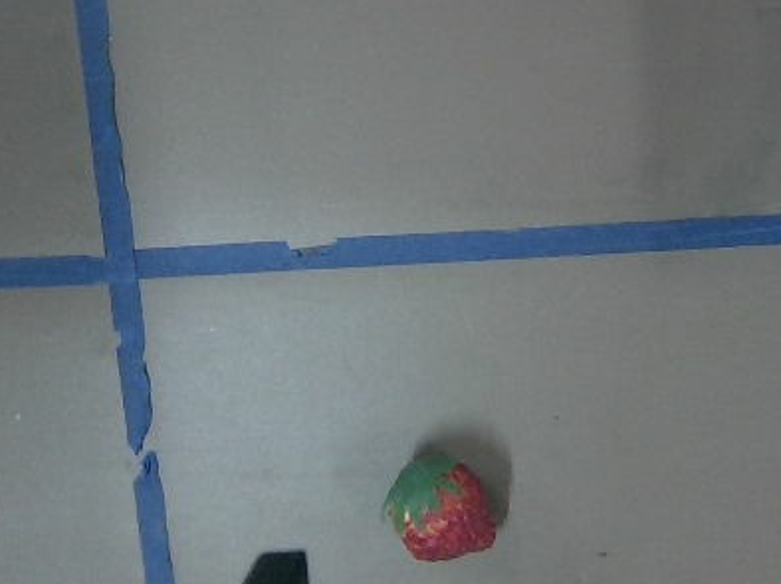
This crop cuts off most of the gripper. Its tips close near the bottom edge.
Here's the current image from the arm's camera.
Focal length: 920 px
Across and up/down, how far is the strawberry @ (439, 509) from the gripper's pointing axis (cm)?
left 4 centimeters, down 4 centimeters

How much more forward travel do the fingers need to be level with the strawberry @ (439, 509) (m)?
~0.12 meters

